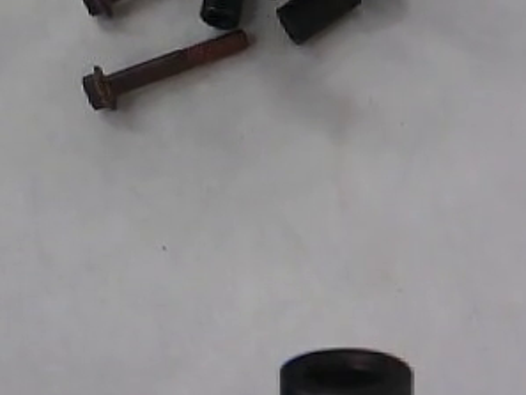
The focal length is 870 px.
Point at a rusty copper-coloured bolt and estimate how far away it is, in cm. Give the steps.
Position in the image: (105, 89)
Edges: (86, 92), (235, 54)
Span in the image = sqrt((235 - 86)^2 + (92 - 54)^2) = 154 px
Physical span: about 6.8 cm
Distance from the camera = focal length * physical span / span in the image = 870 * 6.8 / 154 = 38.4 cm
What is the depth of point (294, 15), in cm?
37.8
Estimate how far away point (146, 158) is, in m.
0.386
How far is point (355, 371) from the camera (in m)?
0.119
